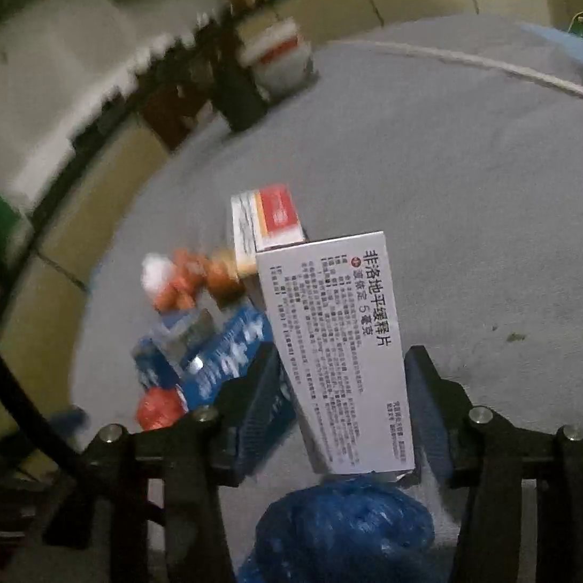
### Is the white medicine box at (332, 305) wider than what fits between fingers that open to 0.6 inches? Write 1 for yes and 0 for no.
1

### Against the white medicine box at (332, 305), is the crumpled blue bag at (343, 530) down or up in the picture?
down

